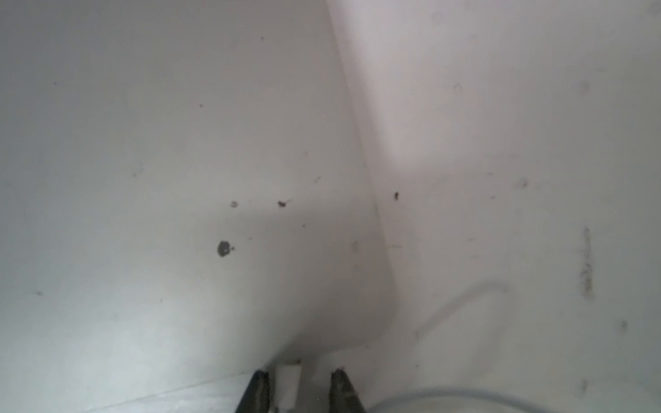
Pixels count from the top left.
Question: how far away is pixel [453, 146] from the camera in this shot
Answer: The camera is 10.7 cm from pixel [453, 146].

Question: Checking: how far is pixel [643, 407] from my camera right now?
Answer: That's 10.6 cm.

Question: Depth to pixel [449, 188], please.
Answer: Maybe 10.6 cm.

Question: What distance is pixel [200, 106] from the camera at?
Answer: I'd say 8.7 cm.

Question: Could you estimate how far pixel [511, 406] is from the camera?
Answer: It's 10.2 cm away.

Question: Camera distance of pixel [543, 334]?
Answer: 10.5 cm or so.

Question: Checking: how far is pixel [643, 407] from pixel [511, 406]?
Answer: About 4.1 cm, straight-line.

